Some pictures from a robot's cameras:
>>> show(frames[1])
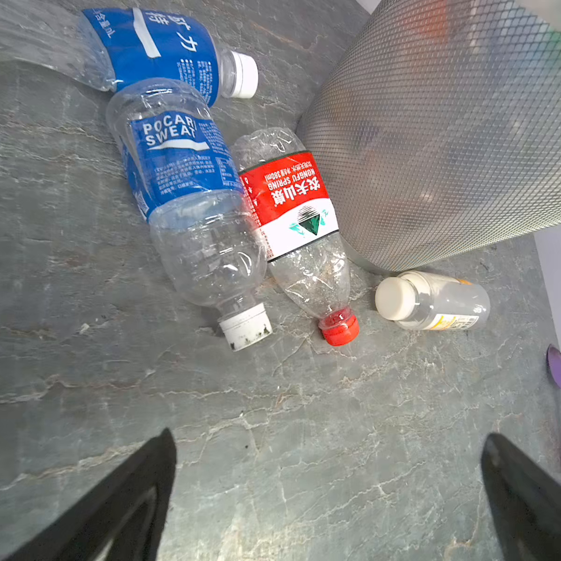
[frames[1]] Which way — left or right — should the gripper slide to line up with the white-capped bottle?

right

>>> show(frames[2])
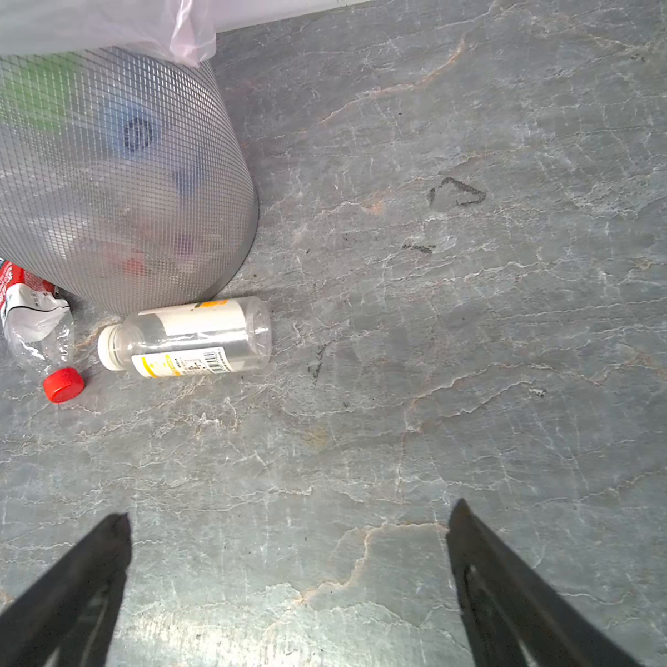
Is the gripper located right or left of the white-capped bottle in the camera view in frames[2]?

right

